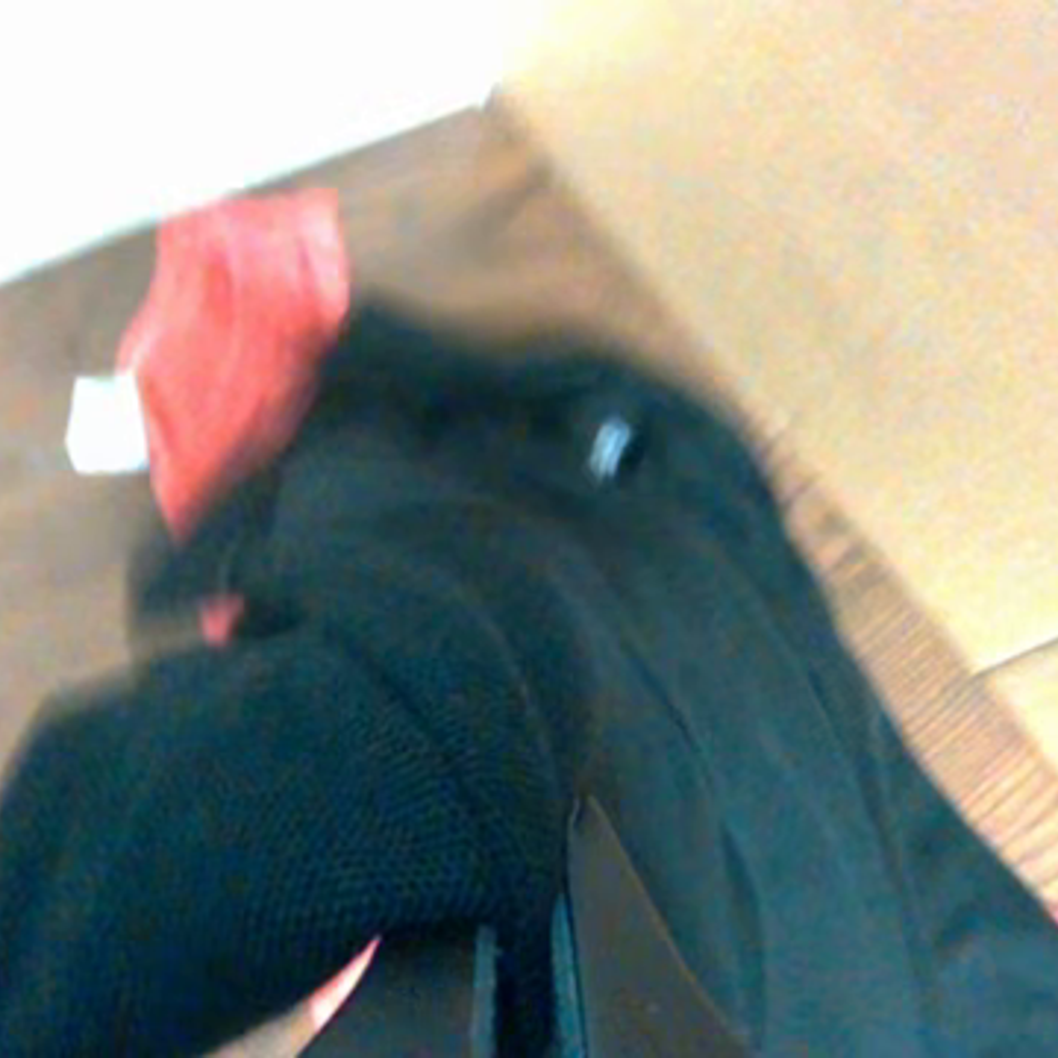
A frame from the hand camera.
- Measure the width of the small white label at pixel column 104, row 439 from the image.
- roughly 31 millimetres
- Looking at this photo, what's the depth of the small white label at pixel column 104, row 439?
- roughly 415 millimetres
